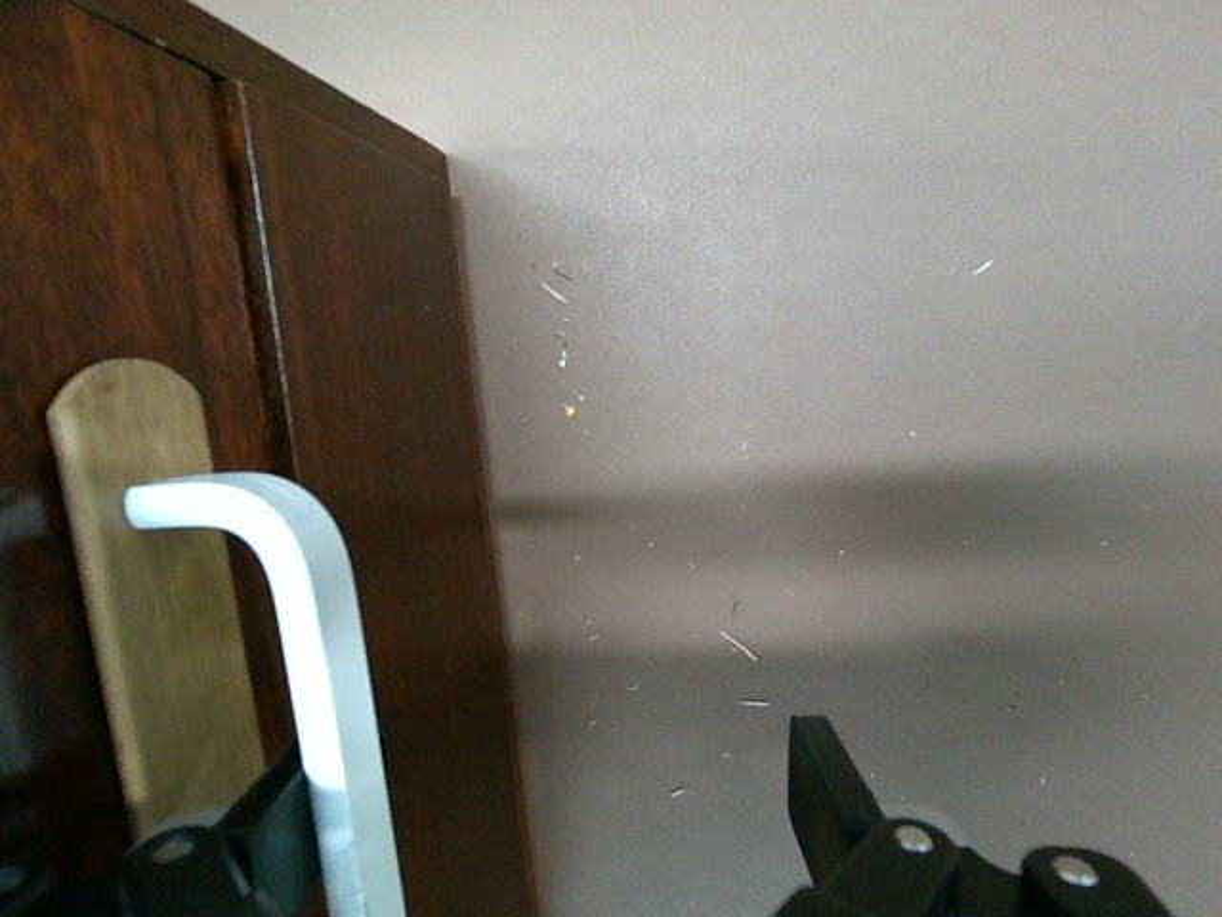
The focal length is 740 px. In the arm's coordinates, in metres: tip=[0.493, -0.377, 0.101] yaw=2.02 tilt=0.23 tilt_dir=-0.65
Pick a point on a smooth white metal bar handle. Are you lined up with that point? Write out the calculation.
Smooth white metal bar handle: pixel (316, 688)
Where the gripper would land: (650, 580)
Error right in the picture ≈ -0.030 m
Error up in the picture ≈ 0.034 m, ignoring height (the point only appears below the landing spot because of the viewpoint)
Picture right, in the arm's axes = (cos(yaw), sin(yaw)) = (cos(2.02), sin(2.02)) = (-0.434, 0.901)
Picture up, in the arm's axes = (-sin(yaw), cos(yaw)) = (-0.901, -0.434)
Move = error right × picture right + error up × picture up = -0.030 × (-0.434, 0.901) + 0.034 × (-0.901, -0.434) = (-0.018, -0.042) m
Target = tip + move = (0.493, -0.377) + (-0.018, -0.042) = (0.475, -0.419) m
Length of the move = √((-0.018)² + (-0.042)²) = 0.046 m
Lined up (within 0.02 m)? 0.046 ≥ 0.02, so no
